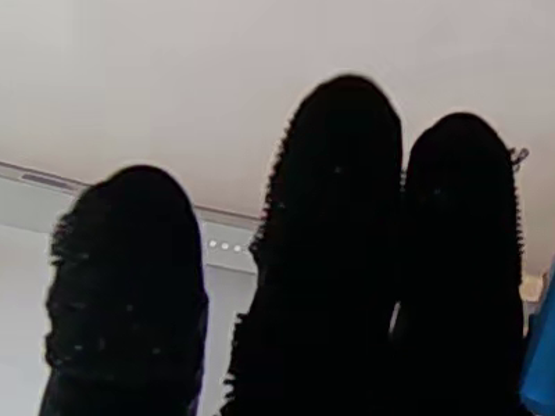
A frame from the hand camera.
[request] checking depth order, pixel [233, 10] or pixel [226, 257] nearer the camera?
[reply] pixel [233, 10]
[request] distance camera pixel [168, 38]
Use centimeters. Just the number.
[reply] 64
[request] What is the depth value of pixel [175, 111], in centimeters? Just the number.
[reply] 68
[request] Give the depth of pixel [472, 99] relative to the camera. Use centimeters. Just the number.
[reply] 67
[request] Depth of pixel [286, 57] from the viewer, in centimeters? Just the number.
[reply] 65
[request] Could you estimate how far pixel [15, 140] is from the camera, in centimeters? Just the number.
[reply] 69
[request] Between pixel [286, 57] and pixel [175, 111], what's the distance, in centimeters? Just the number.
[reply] 11
